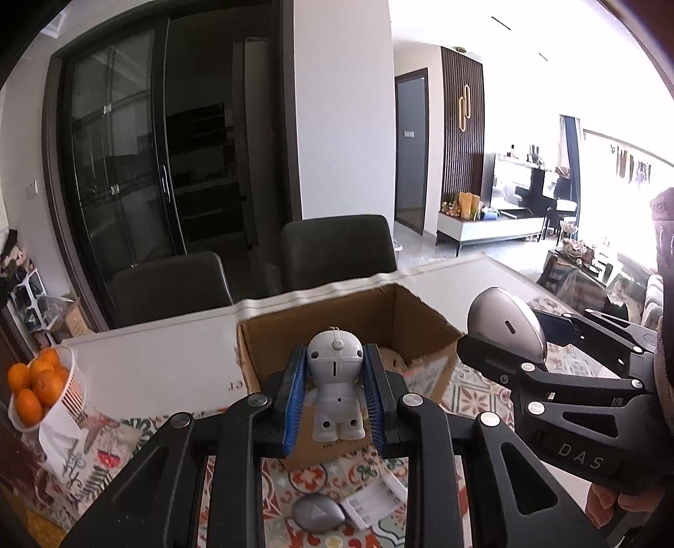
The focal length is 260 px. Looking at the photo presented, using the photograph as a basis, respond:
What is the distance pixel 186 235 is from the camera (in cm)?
294.6

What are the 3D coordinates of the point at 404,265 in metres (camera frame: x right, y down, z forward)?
(0.684, -0.208, 2.449)

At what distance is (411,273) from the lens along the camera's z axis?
729 mm

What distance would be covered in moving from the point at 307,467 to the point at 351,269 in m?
0.659

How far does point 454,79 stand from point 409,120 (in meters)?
1.312

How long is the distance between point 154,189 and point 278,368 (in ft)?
4.530

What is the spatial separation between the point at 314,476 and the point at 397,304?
279mm

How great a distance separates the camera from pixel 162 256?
52.99 inches

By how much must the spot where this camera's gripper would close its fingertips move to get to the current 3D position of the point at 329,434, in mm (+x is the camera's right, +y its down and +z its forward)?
(-2, 31, -28)

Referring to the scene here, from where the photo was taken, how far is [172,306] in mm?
601

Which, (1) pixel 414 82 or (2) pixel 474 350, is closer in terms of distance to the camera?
(2) pixel 474 350

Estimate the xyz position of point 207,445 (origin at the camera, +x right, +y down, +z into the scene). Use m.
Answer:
(-0.040, 0.050, 0.064)

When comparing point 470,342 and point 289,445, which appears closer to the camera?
point 289,445

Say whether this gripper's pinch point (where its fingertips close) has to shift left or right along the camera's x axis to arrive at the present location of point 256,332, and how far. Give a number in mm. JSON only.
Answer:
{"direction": "left", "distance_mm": 102}

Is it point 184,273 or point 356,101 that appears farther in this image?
point 356,101

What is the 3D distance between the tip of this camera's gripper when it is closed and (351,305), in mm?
238

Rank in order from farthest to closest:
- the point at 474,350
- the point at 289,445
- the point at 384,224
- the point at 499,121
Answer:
1. the point at 499,121
2. the point at 384,224
3. the point at 474,350
4. the point at 289,445

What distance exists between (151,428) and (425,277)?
740 mm

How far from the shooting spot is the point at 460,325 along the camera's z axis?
1.708 feet

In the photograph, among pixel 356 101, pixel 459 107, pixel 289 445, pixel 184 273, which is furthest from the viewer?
pixel 459 107

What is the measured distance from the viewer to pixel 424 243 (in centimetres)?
294.3

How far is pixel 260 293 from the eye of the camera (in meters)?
1.826

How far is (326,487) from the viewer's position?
25.6 cm

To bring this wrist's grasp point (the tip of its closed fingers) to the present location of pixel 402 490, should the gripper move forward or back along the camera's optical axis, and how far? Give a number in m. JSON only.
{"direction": "forward", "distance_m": 0.103}

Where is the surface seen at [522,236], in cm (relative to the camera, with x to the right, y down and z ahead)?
(257.3, -68.5, 281.0)

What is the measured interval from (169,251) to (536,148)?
464.9 centimetres

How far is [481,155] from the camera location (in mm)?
2481
